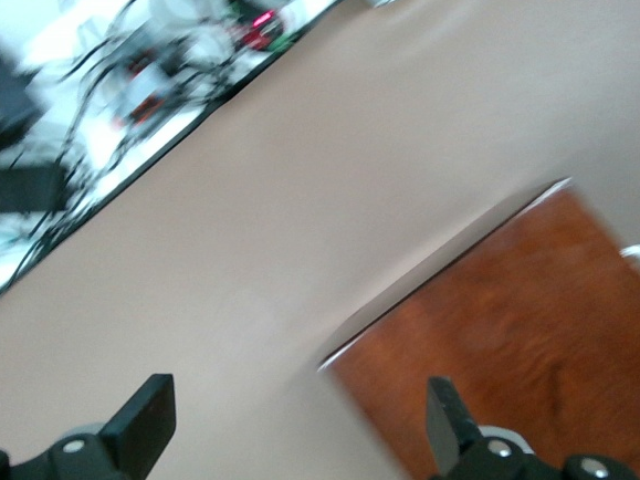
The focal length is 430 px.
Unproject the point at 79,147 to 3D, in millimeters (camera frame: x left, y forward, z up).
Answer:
(347, 617, 133)

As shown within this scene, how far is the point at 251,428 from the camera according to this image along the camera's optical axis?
0.612 meters

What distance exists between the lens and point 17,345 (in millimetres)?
678

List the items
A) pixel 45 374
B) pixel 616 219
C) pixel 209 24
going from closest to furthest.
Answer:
pixel 616 219 → pixel 209 24 → pixel 45 374

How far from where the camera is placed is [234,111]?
617 millimetres

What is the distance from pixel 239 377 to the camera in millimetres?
615

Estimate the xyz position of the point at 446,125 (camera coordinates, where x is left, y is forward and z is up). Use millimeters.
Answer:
(-168, 567, 153)

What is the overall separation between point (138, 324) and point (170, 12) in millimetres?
442

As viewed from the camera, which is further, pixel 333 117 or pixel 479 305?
pixel 333 117

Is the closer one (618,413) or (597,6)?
(618,413)

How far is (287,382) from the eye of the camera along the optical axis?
0.603m

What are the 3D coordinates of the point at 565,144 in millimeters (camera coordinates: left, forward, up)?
(-316, 541, 123)

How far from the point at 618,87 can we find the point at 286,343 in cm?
54.8

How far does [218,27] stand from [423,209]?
368 millimetres

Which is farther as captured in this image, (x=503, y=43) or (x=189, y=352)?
(x=189, y=352)

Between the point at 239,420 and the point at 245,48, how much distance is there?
20.54 inches

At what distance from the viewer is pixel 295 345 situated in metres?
0.601

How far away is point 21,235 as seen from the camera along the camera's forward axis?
651 millimetres

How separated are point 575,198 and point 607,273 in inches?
2.54

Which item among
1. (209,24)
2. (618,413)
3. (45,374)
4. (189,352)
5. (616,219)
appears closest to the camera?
(618,413)

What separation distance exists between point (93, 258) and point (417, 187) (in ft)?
1.618

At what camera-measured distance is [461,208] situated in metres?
0.563

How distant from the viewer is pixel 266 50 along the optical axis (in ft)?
1.919
